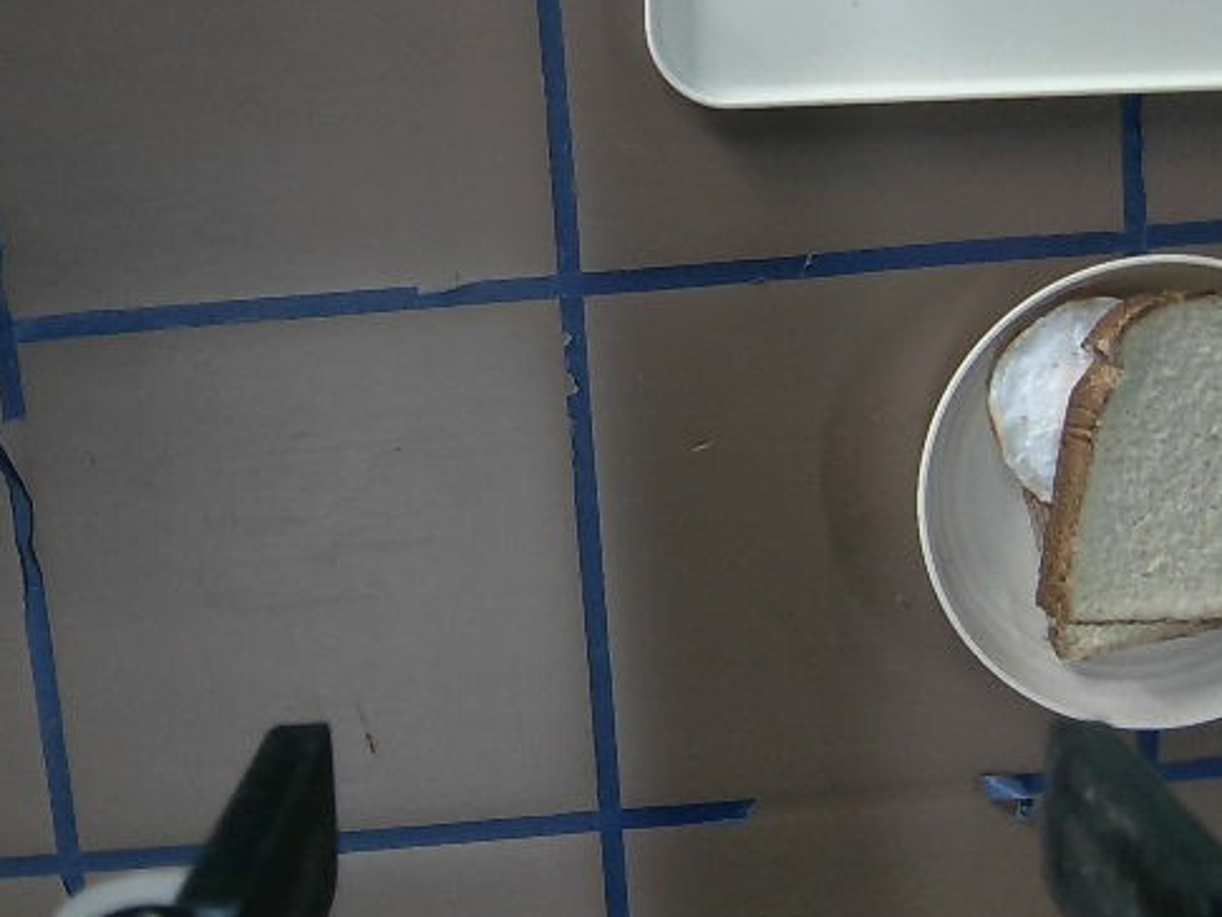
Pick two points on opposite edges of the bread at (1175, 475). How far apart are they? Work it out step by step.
Physical span ≈ 13.3 cm
Edges: (1167, 619), (1186, 292)
Apparent span = √((1186 − 1167)² + (619 − 292)²) = 328 px
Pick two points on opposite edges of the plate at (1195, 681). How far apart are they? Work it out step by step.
Physical span ≈ 20.0 cm
Edges: (1152, 255), (1152, 726)
Apparent span = 726 − 255 = 471 px
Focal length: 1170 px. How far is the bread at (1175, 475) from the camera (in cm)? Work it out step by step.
Distance = focal length × physical span ÷ apparent span = 1170 × 13.3 ÷ 328 = 47.4 cm
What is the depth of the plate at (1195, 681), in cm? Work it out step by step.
Distance = focal length × physical span ÷ apparent span = 1170 × 20.0 ÷ 471 = 49.7 cm
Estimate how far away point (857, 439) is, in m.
0.50
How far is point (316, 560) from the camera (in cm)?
50.4
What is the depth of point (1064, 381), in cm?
47.5
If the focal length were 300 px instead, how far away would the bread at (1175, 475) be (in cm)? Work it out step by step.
Distance = focal length × physical span ÷ apparent span = 300 × 13.3 ÷ 328 = 12.2 cm
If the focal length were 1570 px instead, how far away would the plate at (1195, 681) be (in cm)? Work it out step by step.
Distance = focal length × physical span ÷ apparent span = 1570 × 20.0 ÷ 471 = 66.7 cm
